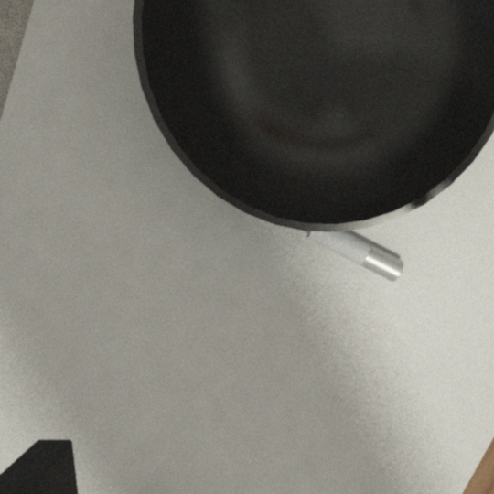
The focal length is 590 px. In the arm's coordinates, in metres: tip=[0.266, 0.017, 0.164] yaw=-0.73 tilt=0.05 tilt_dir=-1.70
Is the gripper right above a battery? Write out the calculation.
Battery: at (359, 252)
Where the gripper would land: (321, 257)
Error right in the picture ≈ 0.016 m
Error up in the picture ≈ 0.005 m
Picture right, in the arm's axes = (cos(yaw), sin(yaw)) = (cos(-0.73), sin(-0.73)) = (0.745, -0.667)
Picture up, in the arm's axes = (-sin(yaw), cos(yaw)) = (0.667, 0.745)
Move = error right × picture right + error up × picture up = 0.016 × (0.745, -0.667) + 0.005 × (0.667, 0.745) = (0.015, -0.007) m
Goal = tip + move = (0.266, 0.017) + (0.015, -0.007) = (0.281, 0.010) m
Length of the move = √(0.015² + (-0.007)²) = 0.017 m
Lined up (within 0.02 m)? 0.017 < 0.02, so yes
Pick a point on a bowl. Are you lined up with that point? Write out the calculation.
Bowl: at (327, 99)
Where the gripper would land: (321, 257)
Error right in the picture ≈ 0.003 m
Error up in the picture ≈ 0.070 m
Picture right, in the arm's axes = (cos(yaw), sin(yaw)) = (cos(-0.73), sin(-0.73)) = (0.745, -0.667)
Picture up, in the arm's axes = (-sin(yaw), cos(yaw)) = (0.667, 0.745)
Move = error right × picture right + error up × picture up = 0.003 × (0.745, -0.667) + 0.070 × (0.667, 0.745) = (0.049, 0.050) m
Goal = tip + move = (0.266, 0.017) + (0.049, 0.050) = (0.315, 0.067) m
Length of the move = √(0.049² + 0.050²) = 0.070 m
Lined up (within 0.02 m)? 0.070 ≥ 0.02, so no
